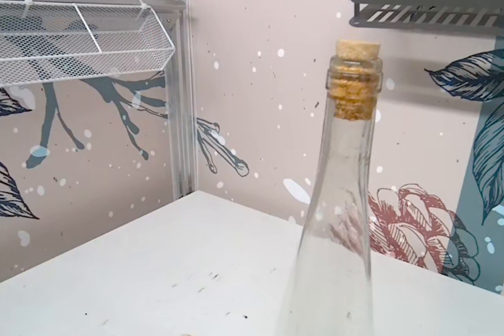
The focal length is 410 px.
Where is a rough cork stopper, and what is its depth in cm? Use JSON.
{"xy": [355, 77], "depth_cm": 20.6}
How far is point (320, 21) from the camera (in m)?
0.656
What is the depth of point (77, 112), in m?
0.690
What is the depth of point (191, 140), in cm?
88.1
